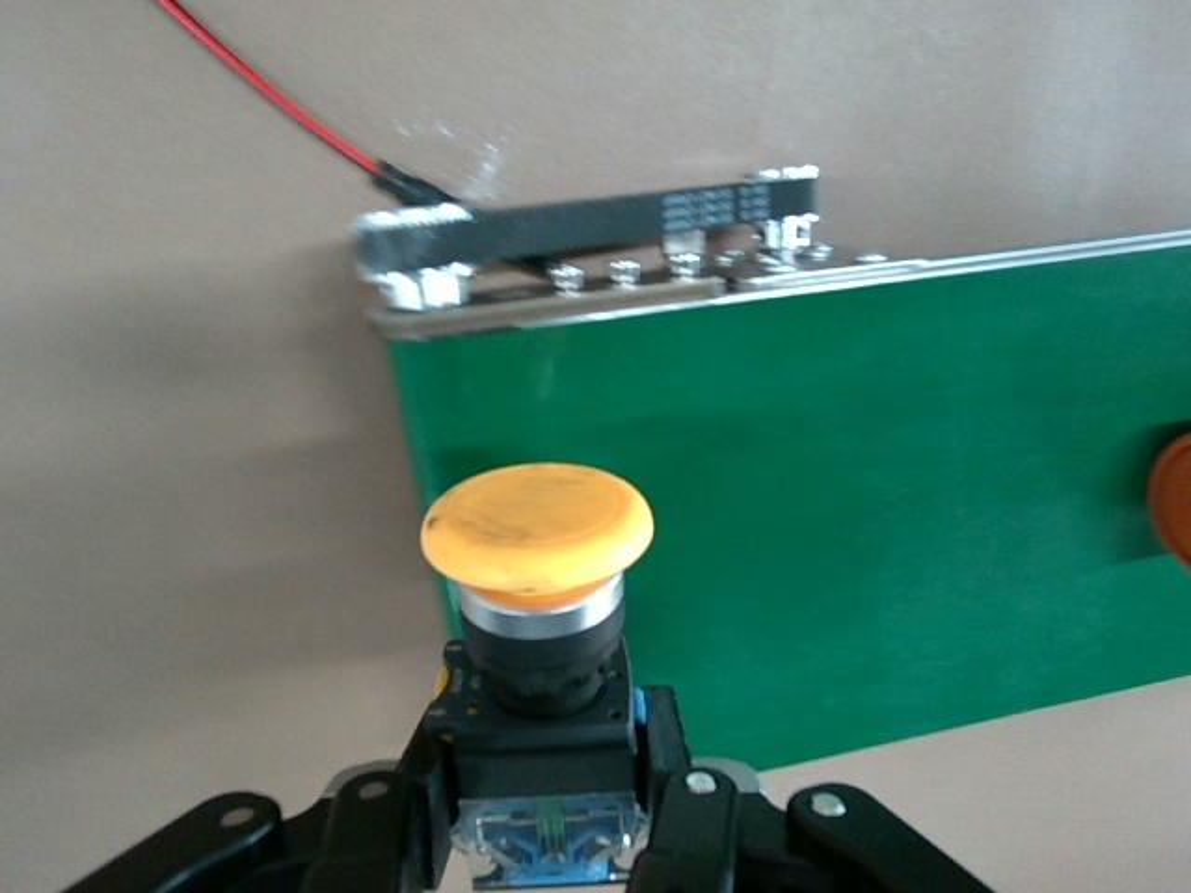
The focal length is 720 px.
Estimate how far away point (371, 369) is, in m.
0.230
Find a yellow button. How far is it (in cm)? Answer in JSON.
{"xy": [540, 531], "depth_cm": 11.6}
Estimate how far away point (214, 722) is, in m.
0.264
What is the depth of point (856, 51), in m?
0.223
